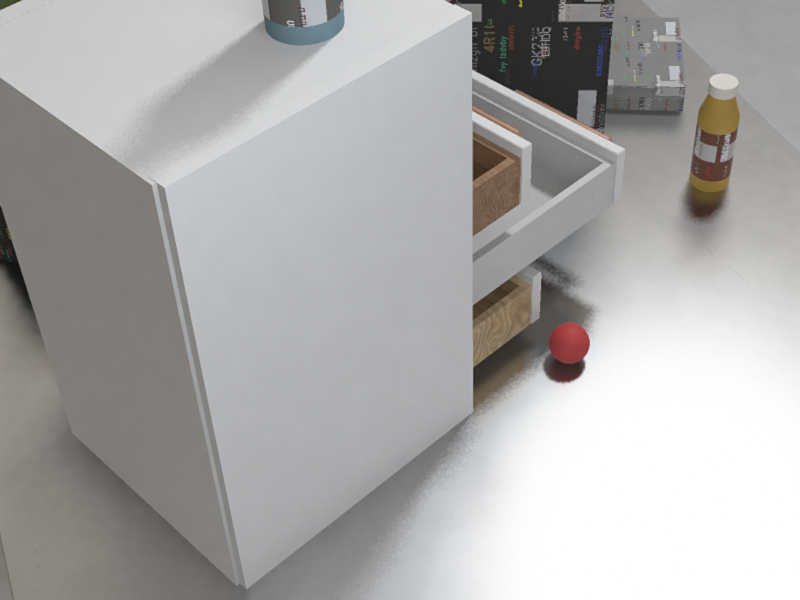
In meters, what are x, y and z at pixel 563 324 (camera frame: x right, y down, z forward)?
(0.159, 0.024, 1.291)

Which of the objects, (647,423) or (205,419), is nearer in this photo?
(205,419)

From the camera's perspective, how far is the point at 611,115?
1601 mm

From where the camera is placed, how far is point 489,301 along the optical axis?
1337mm

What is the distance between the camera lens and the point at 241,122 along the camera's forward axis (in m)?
0.879

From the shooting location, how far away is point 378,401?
1.132 metres

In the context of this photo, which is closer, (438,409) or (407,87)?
(407,87)

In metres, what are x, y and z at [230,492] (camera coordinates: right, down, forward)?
(-0.133, 0.151, 1.040)

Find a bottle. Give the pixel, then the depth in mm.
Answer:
[715, 135], 1435 mm

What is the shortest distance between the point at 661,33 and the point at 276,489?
87.2 cm

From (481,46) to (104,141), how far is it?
0.690 meters

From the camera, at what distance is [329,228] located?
0.969 meters

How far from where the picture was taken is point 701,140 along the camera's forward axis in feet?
4.758

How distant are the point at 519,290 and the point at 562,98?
327 mm

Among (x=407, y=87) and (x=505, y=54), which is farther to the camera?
(x=505, y=54)

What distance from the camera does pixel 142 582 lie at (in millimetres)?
1135

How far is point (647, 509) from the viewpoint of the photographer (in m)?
1.170

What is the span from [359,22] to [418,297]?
24.4 centimetres
